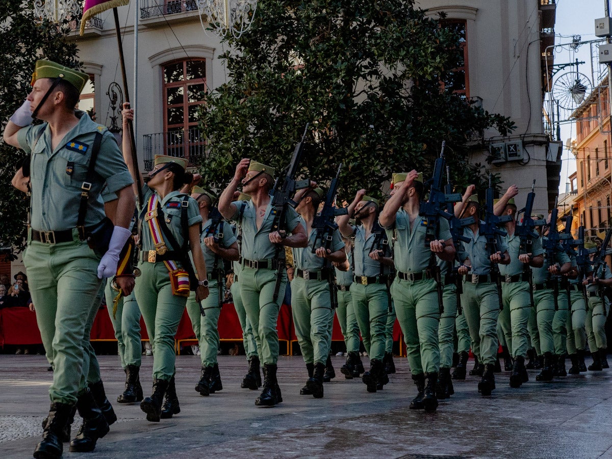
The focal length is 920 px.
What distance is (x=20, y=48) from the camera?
79.2 ft

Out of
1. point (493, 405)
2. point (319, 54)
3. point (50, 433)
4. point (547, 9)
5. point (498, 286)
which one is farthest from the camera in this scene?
point (547, 9)

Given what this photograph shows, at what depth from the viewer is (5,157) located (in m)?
23.3

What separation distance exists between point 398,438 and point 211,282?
408cm

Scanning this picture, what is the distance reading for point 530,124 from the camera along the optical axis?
22.9 metres

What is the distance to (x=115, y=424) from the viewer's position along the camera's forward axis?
21.3ft

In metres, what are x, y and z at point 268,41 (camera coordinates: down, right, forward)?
(-4.15, -0.82, 20.19)

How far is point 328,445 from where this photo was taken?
554 centimetres

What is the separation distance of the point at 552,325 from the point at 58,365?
28.5 ft

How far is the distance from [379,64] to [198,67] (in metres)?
6.68

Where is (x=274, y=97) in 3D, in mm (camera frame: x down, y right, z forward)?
(-2732, -649, 19000)

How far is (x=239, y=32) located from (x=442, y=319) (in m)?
11.4

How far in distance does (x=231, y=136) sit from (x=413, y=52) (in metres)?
4.15

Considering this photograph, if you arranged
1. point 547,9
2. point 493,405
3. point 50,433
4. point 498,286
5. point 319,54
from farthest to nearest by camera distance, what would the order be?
1. point 547,9
2. point 319,54
3. point 498,286
4. point 493,405
5. point 50,433

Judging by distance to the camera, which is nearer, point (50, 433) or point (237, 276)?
point (50, 433)

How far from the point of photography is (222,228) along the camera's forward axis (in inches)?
366

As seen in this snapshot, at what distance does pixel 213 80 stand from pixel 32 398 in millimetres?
17971

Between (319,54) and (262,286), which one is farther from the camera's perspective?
(319,54)

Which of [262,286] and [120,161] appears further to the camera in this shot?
[262,286]

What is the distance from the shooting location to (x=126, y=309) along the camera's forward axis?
789cm

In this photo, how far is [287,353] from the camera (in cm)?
1853

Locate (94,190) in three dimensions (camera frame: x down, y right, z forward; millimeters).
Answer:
(-228, -1242, 5395)

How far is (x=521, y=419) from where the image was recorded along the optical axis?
7.14 meters
